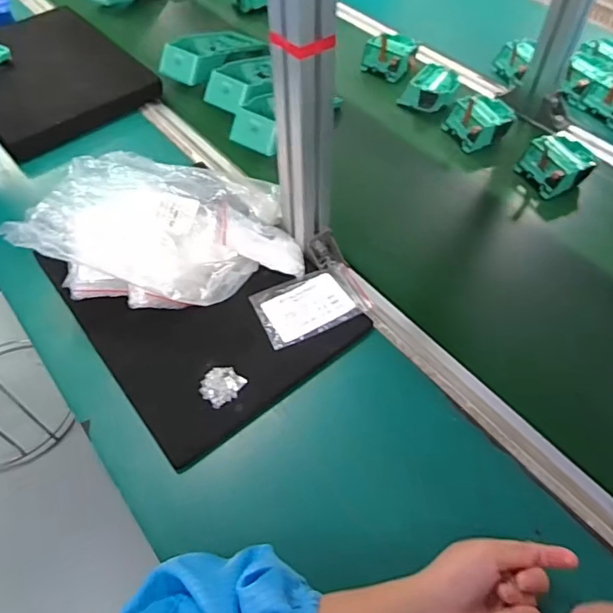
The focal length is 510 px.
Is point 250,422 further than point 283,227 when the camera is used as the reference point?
No

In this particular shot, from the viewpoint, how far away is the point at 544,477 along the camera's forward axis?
0.46 m

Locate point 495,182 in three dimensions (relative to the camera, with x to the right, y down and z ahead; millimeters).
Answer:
(260, -171, 708)

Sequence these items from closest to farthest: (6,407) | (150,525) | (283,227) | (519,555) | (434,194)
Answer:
(519,555)
(150,525)
(283,227)
(434,194)
(6,407)

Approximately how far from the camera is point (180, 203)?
1.917 feet

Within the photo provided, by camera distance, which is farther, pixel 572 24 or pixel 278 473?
pixel 572 24

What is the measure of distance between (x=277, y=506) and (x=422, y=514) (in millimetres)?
128

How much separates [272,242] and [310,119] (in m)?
0.16

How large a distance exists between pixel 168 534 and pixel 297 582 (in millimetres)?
127

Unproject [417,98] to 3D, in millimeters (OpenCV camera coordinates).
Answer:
(172, -323, 799)

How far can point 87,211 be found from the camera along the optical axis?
1.874 feet

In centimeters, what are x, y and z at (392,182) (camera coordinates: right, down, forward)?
(11.6, -16.7, 69.0)

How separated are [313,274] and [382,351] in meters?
0.12

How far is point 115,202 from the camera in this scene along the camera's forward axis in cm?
58.6

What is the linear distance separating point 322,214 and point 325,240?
35 mm

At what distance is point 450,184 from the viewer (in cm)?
67.6

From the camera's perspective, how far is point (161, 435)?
494 millimetres

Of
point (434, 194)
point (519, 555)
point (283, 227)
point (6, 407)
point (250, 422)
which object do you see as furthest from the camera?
point (6, 407)

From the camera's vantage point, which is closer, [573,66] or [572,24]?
[572,24]

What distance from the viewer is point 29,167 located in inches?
29.57

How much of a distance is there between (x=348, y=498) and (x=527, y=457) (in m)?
0.17

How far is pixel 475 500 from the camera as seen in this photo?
45.5cm

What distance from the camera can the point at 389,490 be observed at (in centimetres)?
46.4
